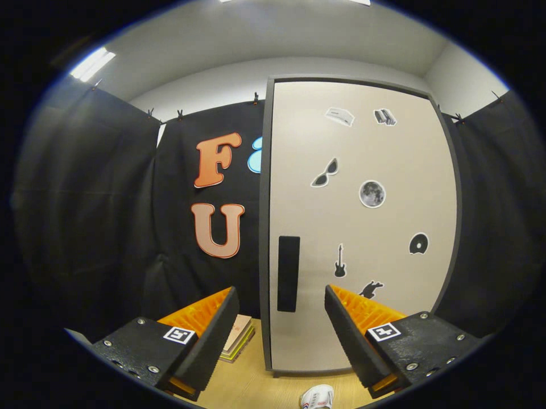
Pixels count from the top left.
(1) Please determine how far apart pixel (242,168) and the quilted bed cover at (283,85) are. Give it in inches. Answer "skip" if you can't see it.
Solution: skip
(2) Need depth of pixel (402,275) from the camera. Give it in inches.
Solution: 9.1
(3) Nearer to camera: the dark vertical handle, or pixel (239,145)? Answer "skip" if you can't see it.
Solution: dark vertical handle
